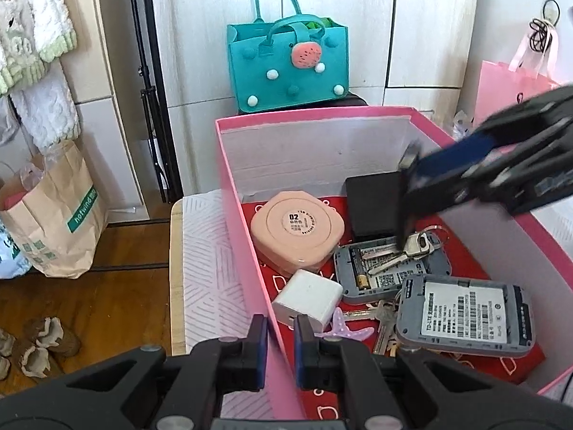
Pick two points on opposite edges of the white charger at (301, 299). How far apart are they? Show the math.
Actual span ≈ 4.3 cm
Endpoints: (281, 290), (332, 314)
Span in the image = √((332 − 281)² + (314 − 290)²) = 56 px
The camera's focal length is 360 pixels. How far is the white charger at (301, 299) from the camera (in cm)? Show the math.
Depth = focal length × actual span / span in the image = 360 × 4.3 / 56 = 27.6 cm
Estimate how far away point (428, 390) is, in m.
0.069
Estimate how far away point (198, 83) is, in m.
0.941
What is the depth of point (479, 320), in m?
0.207
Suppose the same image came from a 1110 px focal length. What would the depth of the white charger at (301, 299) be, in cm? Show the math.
Depth = focal length × actual span / span in the image = 1110 × 4.3 / 56 = 85.2 cm
